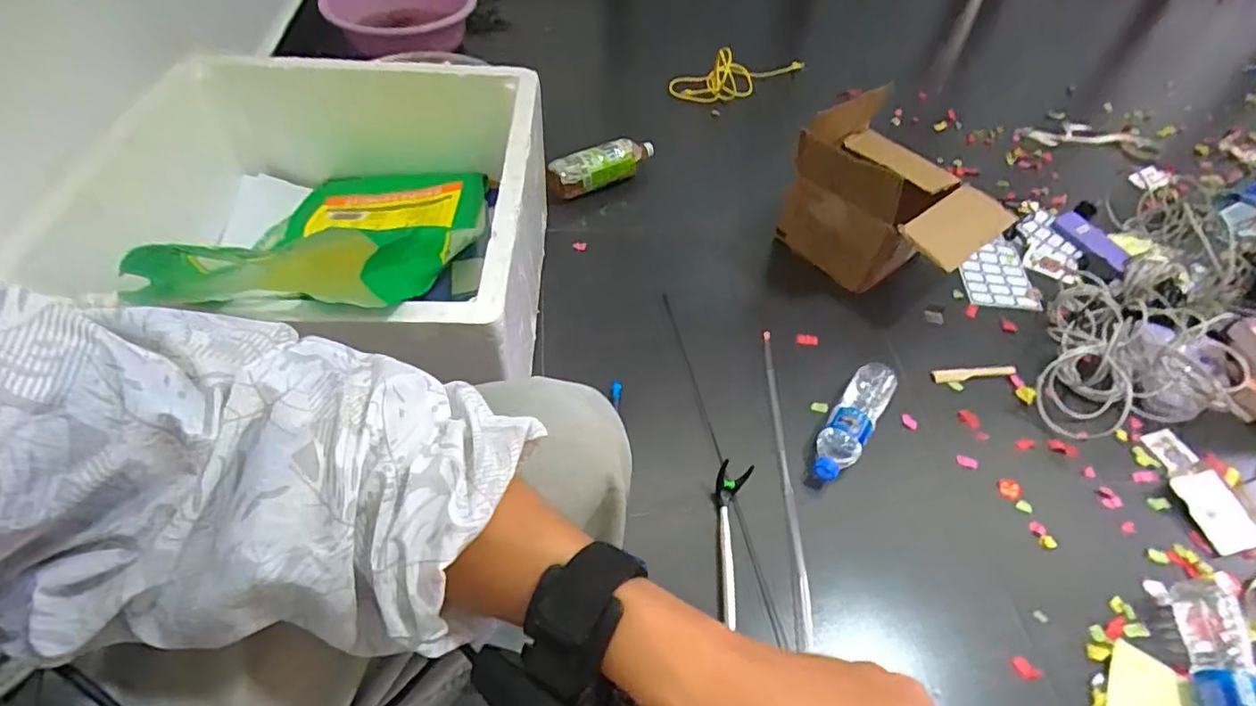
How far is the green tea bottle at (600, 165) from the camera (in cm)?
124.6
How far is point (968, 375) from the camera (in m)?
0.978
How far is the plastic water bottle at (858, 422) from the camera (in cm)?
86.6
